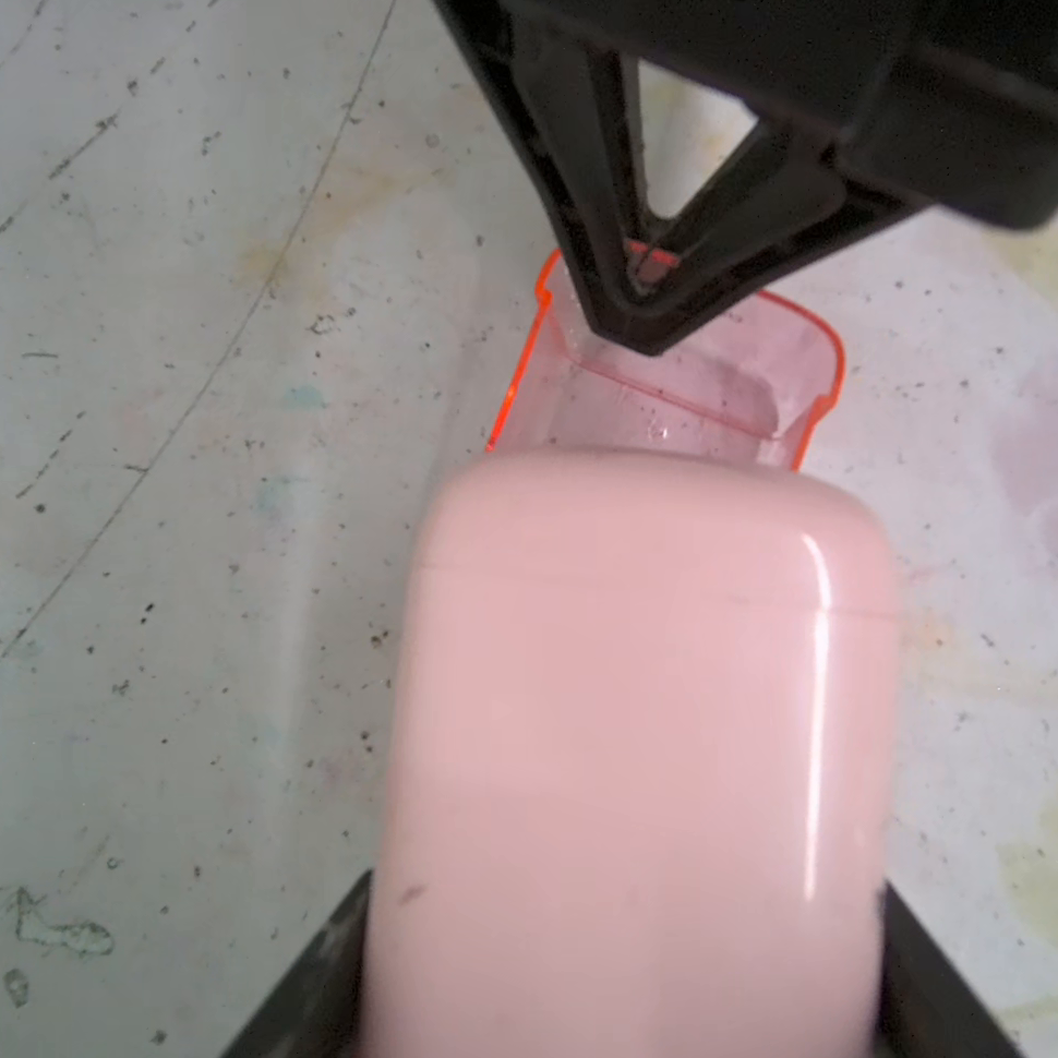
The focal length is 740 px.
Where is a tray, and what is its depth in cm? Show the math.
Position in the image: (673, 398)
Opposite edges: (522, 351), (828, 411)
Span in pixels = sqrt((828 - 522)**2 + (411 - 351)**2) = 312 px
Actual span ~ 6.7 cm
Distance = focal length * actual span / span in pixels = 740 * 6.7 / 312 = 15.9 cm
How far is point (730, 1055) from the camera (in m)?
0.068
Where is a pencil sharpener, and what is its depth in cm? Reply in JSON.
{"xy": [636, 764], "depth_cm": 7.2}
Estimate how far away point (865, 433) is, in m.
0.157
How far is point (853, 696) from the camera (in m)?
0.073
